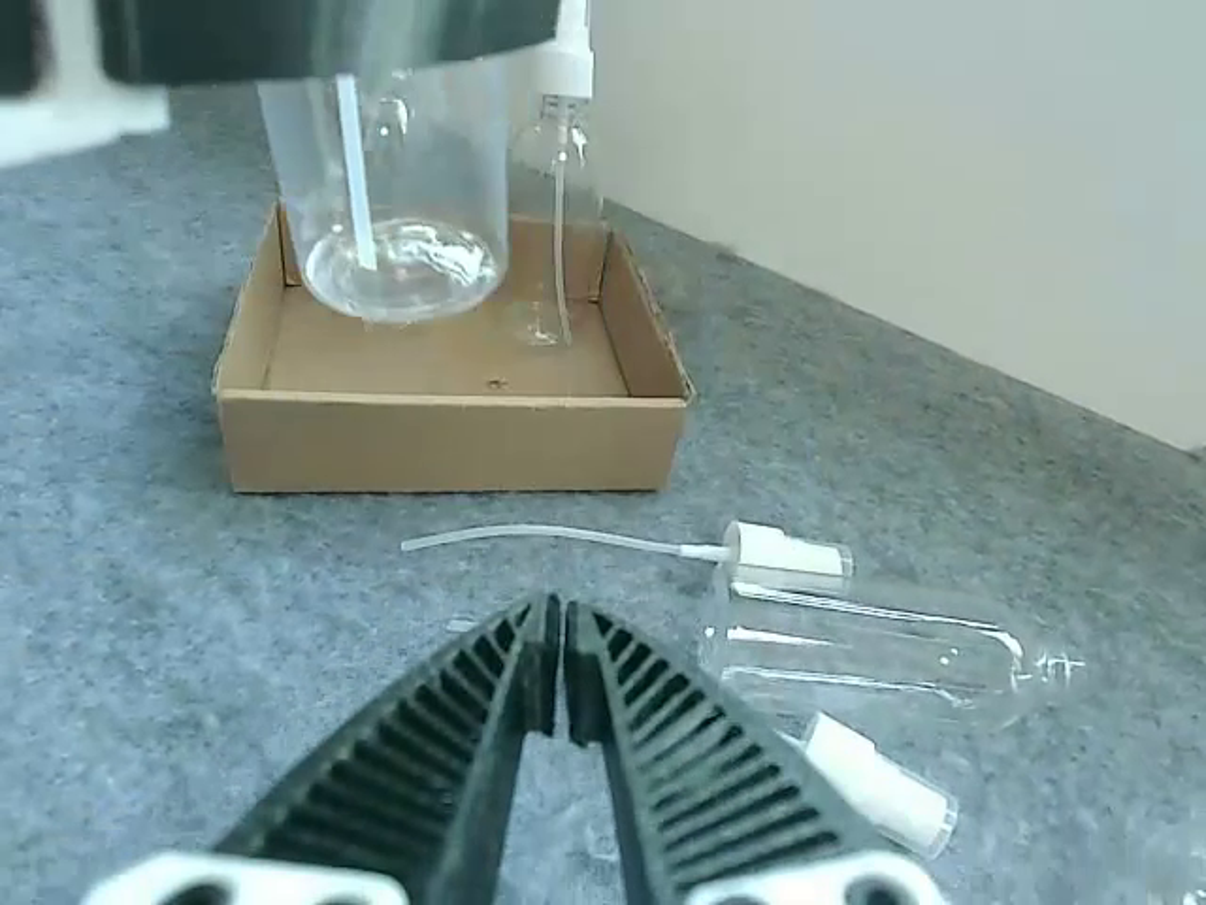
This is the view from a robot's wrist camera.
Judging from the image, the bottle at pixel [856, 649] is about 130 millimeters long.
